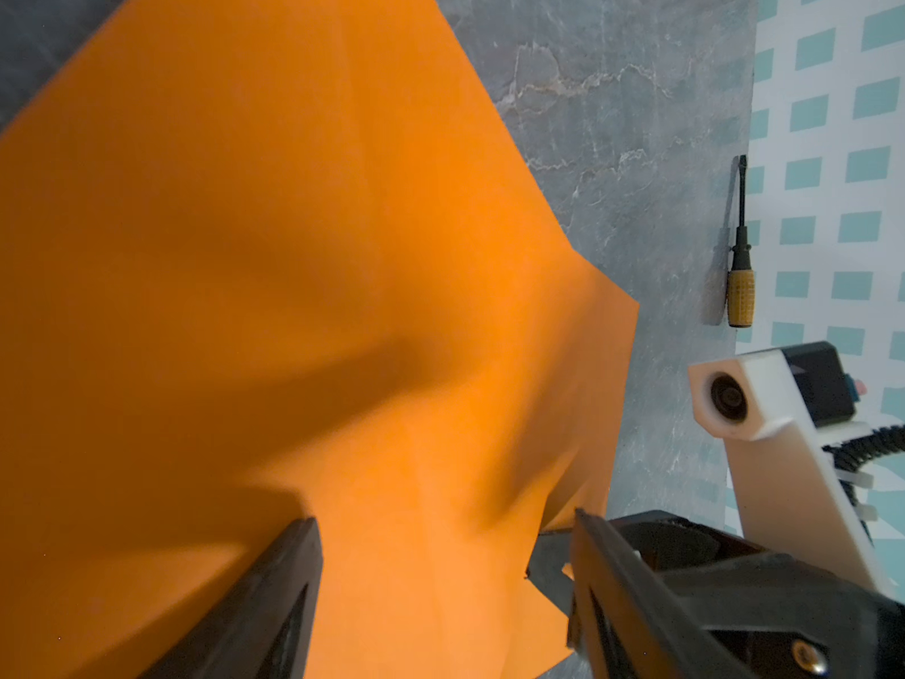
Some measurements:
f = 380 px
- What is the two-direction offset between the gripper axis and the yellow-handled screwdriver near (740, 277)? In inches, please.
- Right 12.1 in, then down 1.7 in.
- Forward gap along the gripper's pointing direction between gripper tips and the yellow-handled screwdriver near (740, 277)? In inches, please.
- Approximately 12.0 in.
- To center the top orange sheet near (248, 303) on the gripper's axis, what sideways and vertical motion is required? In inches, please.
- Left 1.6 in, then up 2.2 in.
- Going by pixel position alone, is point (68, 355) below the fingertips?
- No.
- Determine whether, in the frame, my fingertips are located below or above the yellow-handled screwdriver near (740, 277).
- Below.
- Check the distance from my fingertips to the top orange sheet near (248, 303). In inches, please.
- Approximately 2.8 in.
